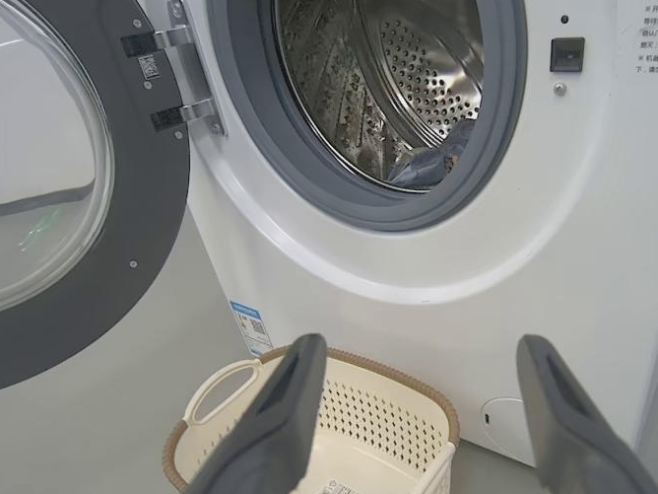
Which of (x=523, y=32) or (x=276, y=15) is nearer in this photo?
(x=523, y=32)

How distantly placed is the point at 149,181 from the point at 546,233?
0.387 m

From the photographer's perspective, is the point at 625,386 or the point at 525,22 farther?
the point at 625,386

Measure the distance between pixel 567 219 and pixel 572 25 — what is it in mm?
130

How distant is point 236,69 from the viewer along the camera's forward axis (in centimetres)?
50.1

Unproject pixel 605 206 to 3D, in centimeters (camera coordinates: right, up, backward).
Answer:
(19.1, 2.9, -31.4)

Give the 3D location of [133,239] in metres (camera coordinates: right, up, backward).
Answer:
(-0.197, 0.007, -0.532)

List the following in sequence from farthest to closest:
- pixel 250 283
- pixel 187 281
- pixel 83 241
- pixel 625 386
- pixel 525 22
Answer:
pixel 187 281 → pixel 250 283 → pixel 83 241 → pixel 625 386 → pixel 525 22

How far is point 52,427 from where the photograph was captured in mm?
767

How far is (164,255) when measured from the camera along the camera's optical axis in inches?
22.16

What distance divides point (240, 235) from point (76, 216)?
0.182m

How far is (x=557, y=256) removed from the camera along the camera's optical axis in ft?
1.167

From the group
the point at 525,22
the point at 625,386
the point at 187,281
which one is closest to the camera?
the point at 525,22

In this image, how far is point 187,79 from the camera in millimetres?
519

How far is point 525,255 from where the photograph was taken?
379 millimetres

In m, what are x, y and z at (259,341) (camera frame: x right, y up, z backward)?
(-0.103, -0.144, -0.758)

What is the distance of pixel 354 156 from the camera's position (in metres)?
0.621

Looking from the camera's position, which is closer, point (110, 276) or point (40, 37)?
point (40, 37)

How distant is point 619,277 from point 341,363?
335 millimetres

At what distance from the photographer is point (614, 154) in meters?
0.294

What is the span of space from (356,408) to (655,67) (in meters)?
0.477

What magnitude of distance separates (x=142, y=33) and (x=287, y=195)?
20.1 cm

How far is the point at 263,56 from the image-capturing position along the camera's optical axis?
20.35 inches
